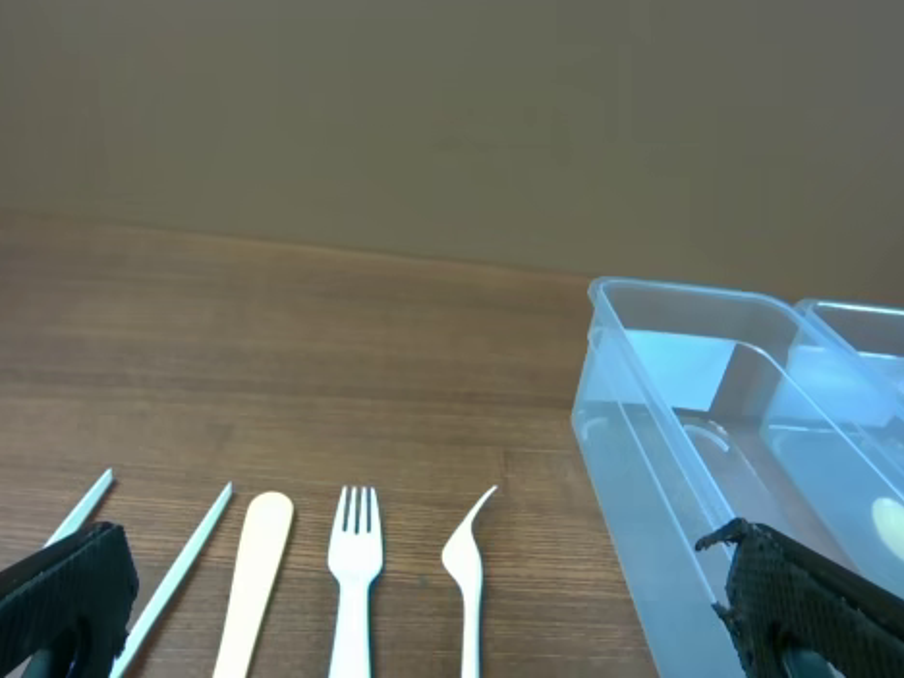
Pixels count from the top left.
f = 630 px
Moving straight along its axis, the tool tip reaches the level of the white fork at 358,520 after 17.5 centimeters.
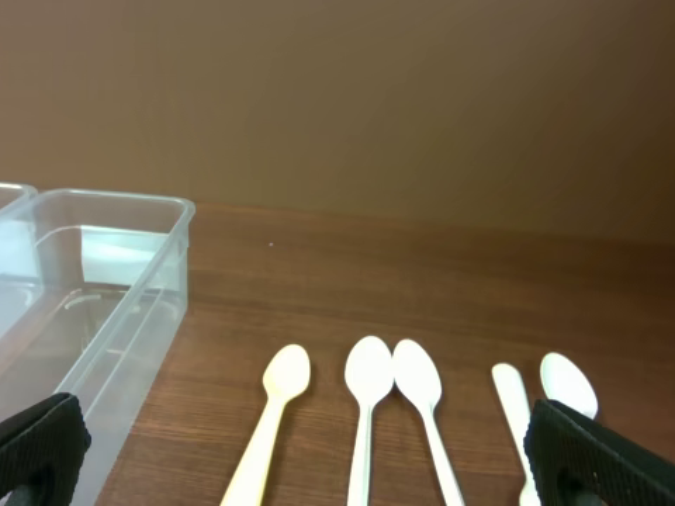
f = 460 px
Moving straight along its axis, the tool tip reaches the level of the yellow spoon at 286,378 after 19.5 centimeters.
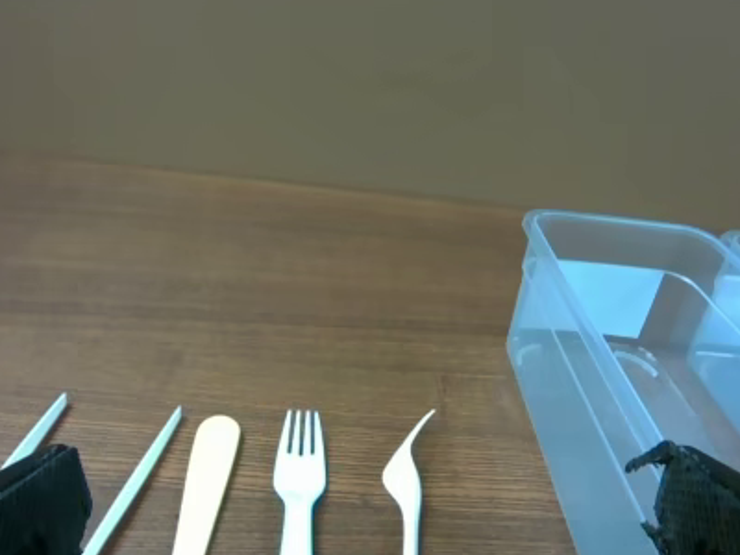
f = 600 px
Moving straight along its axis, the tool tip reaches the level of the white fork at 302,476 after 15.2 centimeters.
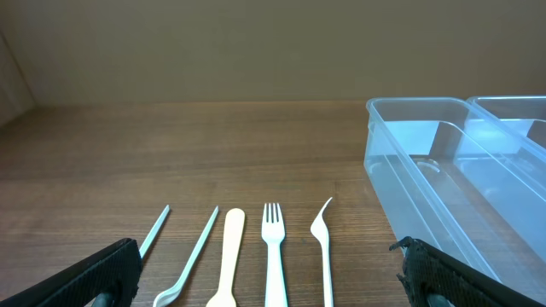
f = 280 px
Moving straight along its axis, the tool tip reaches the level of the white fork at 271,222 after 18.4 centimeters.
